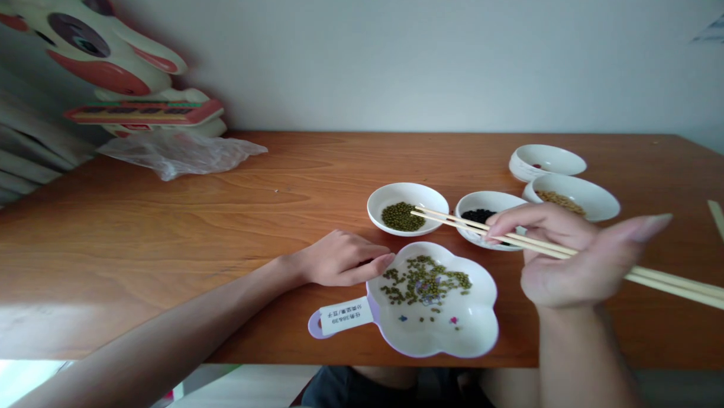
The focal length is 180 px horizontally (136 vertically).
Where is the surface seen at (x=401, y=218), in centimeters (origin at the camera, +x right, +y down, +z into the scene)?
(6.5, 3.0, 29.6)

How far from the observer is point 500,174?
0.366 m

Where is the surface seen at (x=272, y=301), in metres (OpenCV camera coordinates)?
(-0.107, 0.157, 0.228)

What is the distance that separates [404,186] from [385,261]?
15.5 centimetres

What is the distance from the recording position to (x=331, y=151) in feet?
1.499

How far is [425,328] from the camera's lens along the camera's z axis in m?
0.196

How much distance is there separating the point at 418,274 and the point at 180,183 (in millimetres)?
516

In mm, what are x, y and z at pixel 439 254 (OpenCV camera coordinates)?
(105, 90, 239)

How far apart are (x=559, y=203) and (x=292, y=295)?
0.451 m

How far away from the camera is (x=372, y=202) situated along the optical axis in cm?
27.7

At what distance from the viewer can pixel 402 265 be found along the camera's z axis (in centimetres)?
24.7

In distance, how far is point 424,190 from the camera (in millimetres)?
283

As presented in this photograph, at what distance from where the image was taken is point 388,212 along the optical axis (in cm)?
30.4

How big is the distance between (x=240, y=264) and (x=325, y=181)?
0.232 metres

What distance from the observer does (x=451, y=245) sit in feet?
0.908

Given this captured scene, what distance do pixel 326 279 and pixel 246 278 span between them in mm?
90

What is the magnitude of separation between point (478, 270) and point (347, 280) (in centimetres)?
15.7

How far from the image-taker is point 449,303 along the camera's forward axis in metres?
0.213
